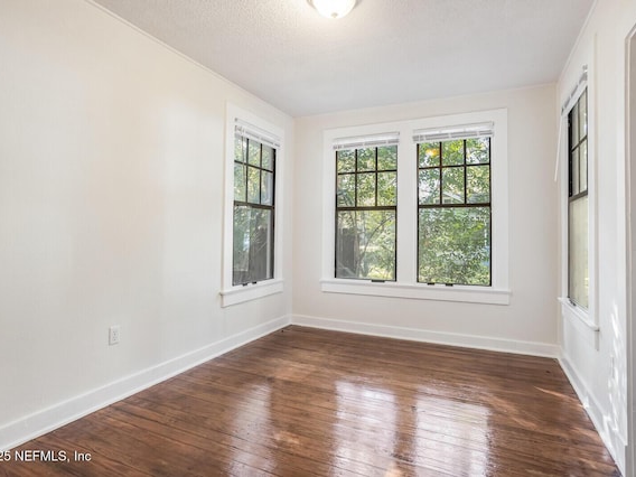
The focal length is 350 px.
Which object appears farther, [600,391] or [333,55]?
[333,55]

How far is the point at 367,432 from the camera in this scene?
2.07 m

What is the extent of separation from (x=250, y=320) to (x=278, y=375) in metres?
1.06

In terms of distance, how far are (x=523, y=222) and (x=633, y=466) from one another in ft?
7.64

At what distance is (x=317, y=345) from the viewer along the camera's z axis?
3748mm

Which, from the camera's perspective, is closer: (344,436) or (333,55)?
(344,436)

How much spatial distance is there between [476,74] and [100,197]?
3.28 metres

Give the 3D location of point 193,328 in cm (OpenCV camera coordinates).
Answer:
(-111, 80, 315)

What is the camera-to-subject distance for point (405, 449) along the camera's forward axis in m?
1.90

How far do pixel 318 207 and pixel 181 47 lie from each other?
2.26 metres

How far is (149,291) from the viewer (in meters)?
2.75

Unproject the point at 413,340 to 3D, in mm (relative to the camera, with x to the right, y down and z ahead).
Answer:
(1068, 1141, 3884)

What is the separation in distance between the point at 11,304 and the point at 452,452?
2.52 meters

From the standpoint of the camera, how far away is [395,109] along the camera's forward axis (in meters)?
4.05

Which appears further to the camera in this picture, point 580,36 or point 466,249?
point 466,249

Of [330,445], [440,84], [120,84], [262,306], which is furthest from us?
[262,306]

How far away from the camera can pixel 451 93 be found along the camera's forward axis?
12.0ft

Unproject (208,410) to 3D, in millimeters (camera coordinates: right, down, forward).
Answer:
(-721, 1139, 2350)

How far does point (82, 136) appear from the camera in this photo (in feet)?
7.52

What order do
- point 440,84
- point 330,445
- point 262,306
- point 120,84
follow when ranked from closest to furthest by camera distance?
point 330,445 → point 120,84 → point 440,84 → point 262,306

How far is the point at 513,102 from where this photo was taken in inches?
139

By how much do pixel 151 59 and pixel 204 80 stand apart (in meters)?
0.55

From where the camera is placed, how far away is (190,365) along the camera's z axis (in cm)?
311
